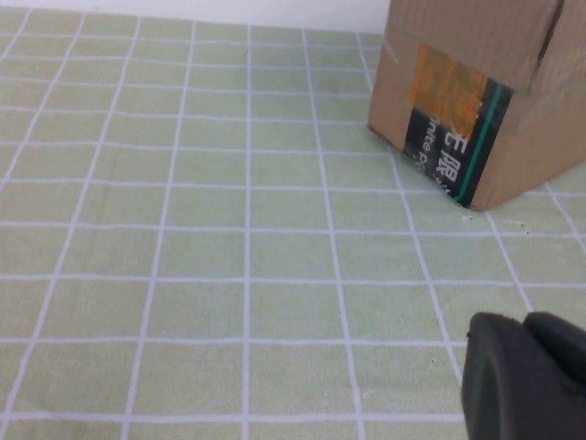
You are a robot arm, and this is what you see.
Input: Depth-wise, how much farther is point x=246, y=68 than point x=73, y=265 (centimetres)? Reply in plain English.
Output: About 19 centimeters further away.
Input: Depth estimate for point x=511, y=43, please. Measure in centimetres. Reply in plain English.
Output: Estimated at 33 centimeters.
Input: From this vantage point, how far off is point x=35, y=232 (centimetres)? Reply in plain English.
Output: It's roughly 38 centimeters from the lens.
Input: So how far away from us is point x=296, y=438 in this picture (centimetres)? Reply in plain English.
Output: 27 centimeters or so.
